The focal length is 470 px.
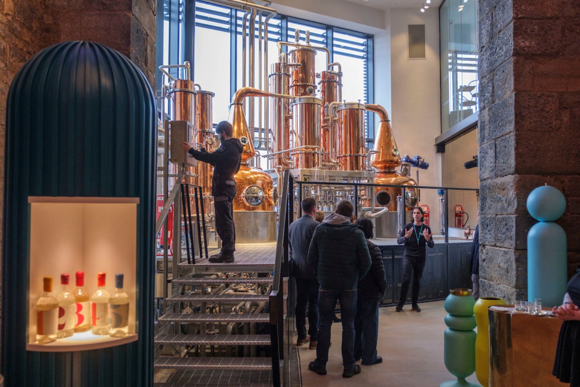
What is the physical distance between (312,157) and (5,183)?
7.03 metres

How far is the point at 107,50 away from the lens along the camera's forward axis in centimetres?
224

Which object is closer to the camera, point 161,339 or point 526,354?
point 526,354

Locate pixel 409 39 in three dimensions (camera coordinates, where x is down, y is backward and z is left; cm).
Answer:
(-514, -1554, -397)

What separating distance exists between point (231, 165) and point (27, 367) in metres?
2.89

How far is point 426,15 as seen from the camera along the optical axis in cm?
1559

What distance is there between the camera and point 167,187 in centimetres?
461

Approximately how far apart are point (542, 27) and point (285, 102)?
675cm

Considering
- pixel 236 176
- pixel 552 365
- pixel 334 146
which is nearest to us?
pixel 552 365

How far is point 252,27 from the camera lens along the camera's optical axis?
10391 mm

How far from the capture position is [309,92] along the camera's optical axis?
9.82 m

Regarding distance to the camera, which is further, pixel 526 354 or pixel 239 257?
pixel 239 257

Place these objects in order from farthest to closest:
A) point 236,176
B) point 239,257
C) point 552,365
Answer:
point 236,176 → point 239,257 → point 552,365

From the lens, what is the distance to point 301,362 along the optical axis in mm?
4562

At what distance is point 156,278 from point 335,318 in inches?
84.5

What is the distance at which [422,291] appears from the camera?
7.44 meters

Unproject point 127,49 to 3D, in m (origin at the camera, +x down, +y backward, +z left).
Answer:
(-1.00, -3.23, 1.13)

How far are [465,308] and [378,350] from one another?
1.79 metres

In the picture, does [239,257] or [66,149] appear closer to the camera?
[66,149]

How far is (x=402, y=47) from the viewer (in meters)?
15.4

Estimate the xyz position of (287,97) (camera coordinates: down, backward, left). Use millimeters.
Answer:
(-1923, -9328, 47)

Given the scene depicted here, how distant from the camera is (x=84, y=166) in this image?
82.4 inches

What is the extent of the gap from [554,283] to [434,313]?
397 centimetres
